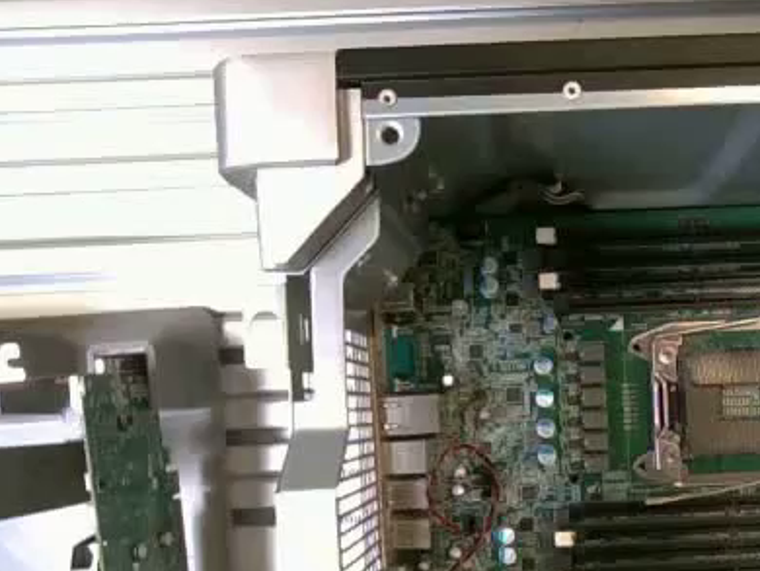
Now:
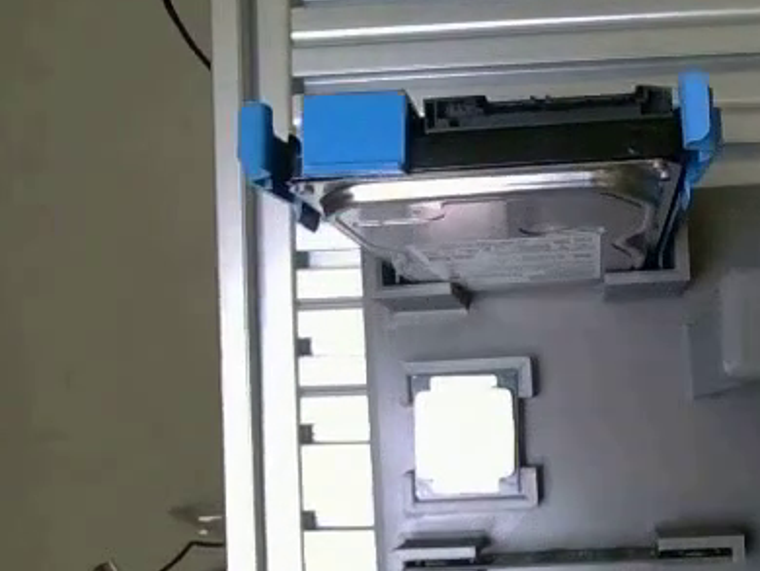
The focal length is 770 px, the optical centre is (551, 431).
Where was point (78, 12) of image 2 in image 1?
out of view
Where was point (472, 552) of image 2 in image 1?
out of view
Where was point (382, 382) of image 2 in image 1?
out of view
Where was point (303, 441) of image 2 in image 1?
out of view
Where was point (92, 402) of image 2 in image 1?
out of view
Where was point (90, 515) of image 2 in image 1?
out of view
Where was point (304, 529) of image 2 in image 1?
out of view
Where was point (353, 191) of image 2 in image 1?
out of view
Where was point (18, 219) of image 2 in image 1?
out of view
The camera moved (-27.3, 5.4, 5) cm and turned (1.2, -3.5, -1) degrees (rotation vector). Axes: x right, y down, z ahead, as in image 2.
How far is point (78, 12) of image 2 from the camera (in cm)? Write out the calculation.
Match in image 1: out of view, so can't triangulate
Estimated depth ≈ 126.4 cm
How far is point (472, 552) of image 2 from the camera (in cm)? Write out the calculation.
Match in image 1: out of view, so can't triangulate
Estimated depth ≈ 31.5 cm
